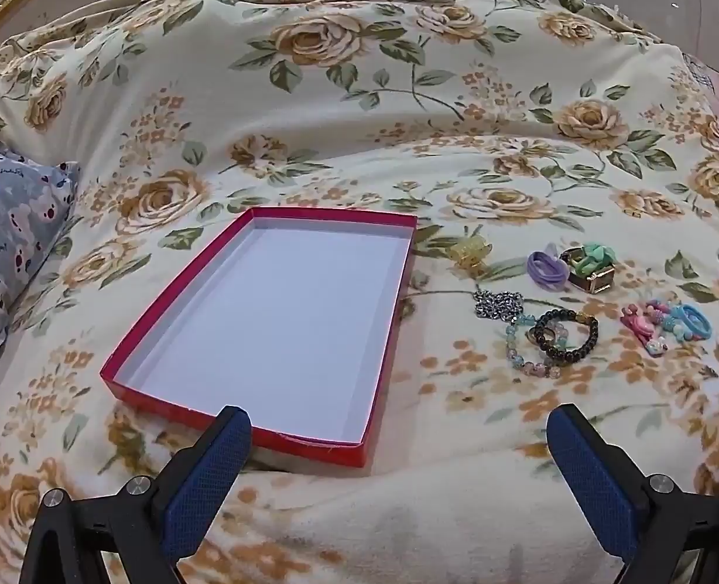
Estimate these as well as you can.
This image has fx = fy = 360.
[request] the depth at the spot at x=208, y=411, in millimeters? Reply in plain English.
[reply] The z-distance from the camera to the spot at x=208, y=411 is 238mm.
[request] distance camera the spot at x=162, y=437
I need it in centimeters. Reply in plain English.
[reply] The spot at x=162, y=437 sits 22cm from the camera.
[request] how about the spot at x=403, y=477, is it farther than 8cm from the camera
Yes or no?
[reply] yes
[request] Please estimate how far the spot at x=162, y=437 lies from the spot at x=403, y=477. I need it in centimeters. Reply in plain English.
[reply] The segment joining the spot at x=162, y=437 and the spot at x=403, y=477 has a length of 18cm.
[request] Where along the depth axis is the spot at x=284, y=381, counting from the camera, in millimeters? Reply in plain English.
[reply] Relative to the camera, the spot at x=284, y=381 sits at a depth of 259mm.
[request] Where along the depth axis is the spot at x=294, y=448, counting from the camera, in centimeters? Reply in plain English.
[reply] The depth of the spot at x=294, y=448 is 19cm.
